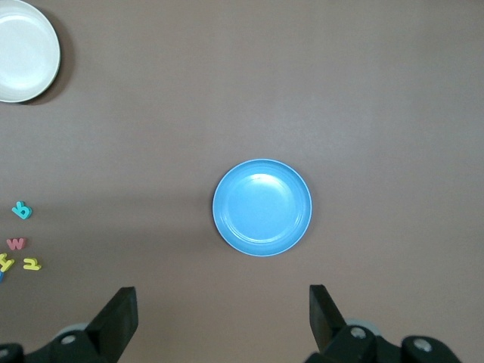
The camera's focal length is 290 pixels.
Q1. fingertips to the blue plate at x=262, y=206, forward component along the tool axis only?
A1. 43.5 cm

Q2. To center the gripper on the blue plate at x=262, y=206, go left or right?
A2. right

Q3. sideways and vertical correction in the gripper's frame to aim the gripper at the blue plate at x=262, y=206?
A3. 5.4 cm to the right and 3.9 cm down

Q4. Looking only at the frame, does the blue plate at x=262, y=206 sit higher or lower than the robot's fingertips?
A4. higher

